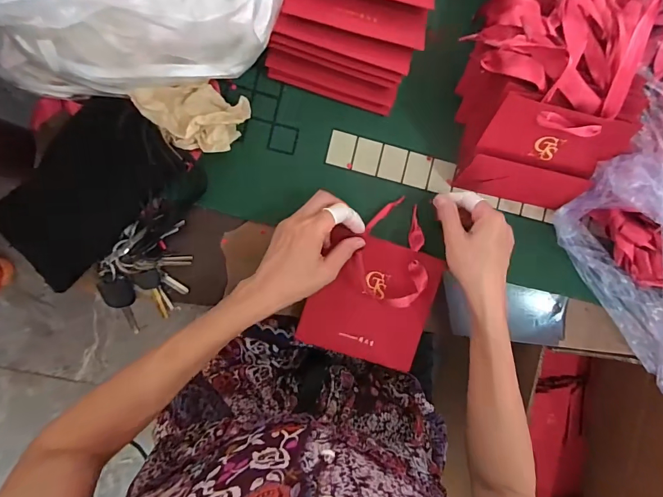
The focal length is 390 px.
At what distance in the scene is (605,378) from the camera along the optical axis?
82.2cm

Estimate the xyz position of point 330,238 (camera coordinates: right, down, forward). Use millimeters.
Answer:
(0, -10, 437)

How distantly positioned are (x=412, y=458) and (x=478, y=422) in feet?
0.272

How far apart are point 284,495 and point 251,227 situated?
27.8cm

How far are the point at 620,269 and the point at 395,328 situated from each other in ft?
0.947

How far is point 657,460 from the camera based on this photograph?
27.81 inches

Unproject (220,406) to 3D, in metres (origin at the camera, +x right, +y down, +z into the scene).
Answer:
(-0.135, 0.197, 0.501)

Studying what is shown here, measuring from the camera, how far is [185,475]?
0.345m

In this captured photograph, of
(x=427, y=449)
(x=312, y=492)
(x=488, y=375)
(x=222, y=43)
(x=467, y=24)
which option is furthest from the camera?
(x=427, y=449)

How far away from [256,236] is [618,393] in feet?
2.799

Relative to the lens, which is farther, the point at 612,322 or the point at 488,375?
the point at 612,322

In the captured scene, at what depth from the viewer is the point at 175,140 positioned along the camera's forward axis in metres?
0.418

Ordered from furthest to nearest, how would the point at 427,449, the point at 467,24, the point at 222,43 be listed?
the point at 427,449 → the point at 467,24 → the point at 222,43

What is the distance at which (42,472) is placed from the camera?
1.045ft

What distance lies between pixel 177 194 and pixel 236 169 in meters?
0.068

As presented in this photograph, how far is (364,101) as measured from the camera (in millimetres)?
446

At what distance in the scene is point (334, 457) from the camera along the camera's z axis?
348 millimetres

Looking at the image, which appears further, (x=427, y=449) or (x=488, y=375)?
(x=427, y=449)

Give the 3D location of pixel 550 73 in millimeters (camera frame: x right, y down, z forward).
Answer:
(198, -158, 338)

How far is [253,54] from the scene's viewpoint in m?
0.365

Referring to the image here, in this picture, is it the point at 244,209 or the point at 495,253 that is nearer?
the point at 495,253

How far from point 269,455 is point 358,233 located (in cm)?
22.9

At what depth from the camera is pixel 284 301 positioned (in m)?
0.382
